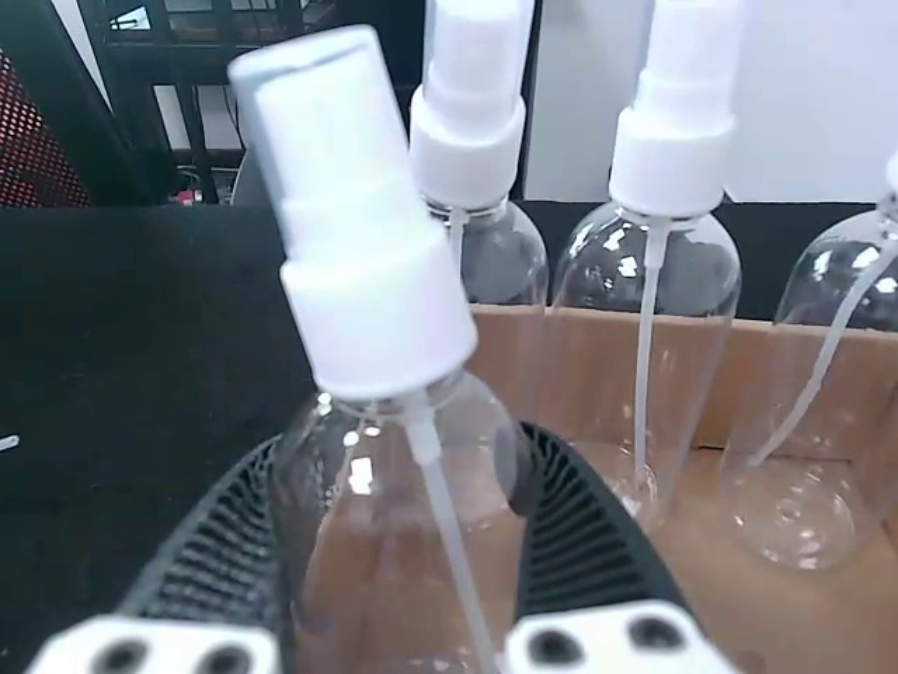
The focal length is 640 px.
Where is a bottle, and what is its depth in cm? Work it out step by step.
Location: (650, 260)
Opposite edges: (577, 228), (739, 279)
Apparent size = sqrt((739 - 577)^2 + (279 - 228)^2) = 170 px
Physical size: about 3.7 cm
Distance = focal length * physical size / apparent size = 640 * 3.7 / 170 = 13.9 cm
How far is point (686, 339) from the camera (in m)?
0.144
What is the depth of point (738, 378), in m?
0.198
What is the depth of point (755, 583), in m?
0.171
